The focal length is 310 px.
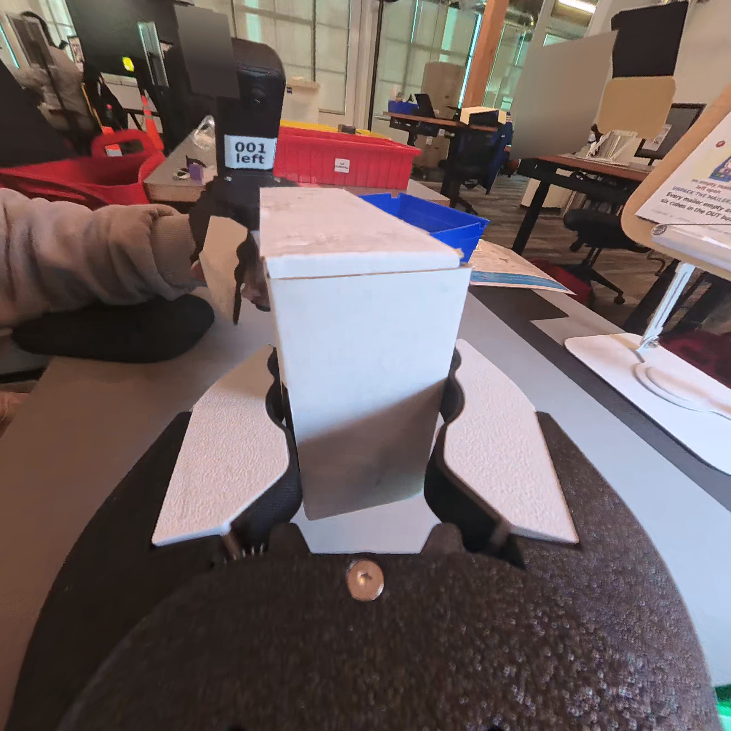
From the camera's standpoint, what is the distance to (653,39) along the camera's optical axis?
1.309m

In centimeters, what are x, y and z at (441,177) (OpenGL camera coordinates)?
(123.7, 306.6, -499.4)

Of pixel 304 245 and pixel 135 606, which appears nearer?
pixel 135 606

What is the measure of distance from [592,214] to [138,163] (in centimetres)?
264.6

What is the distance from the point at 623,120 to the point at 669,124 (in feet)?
3.556

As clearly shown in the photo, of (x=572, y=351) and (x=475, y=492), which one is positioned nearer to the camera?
(x=475, y=492)

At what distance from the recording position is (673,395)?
36.4cm

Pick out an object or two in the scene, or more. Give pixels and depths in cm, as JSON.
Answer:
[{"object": "white stand", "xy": [652, 375], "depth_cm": 38.4}]

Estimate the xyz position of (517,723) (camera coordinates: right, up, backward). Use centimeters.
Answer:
(1.8, -4.3, -3.7)

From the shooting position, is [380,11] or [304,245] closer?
[304,245]

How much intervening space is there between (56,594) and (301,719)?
46mm

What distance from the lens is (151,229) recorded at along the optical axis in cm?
29.6

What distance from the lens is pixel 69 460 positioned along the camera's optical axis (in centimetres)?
23.2

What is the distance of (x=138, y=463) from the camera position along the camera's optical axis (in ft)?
0.242

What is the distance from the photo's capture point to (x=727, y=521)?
0.255 meters

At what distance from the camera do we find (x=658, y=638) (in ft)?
0.153

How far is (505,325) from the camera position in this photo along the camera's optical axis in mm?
465

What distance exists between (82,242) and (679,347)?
78.35 inches
